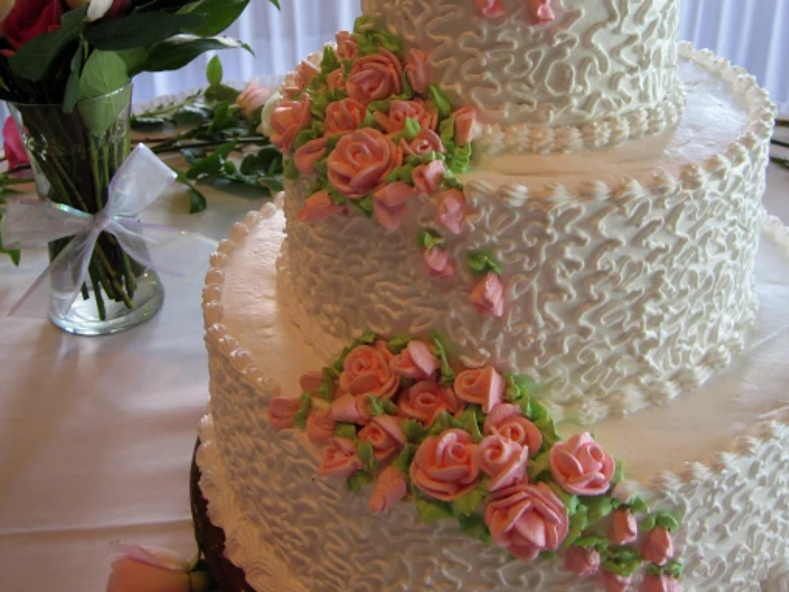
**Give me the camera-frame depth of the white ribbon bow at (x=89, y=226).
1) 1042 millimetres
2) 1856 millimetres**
1

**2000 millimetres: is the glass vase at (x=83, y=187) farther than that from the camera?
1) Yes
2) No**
2

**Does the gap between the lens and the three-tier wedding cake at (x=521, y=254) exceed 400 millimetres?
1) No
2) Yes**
2

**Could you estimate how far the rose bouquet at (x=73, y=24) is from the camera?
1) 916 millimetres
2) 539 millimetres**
1

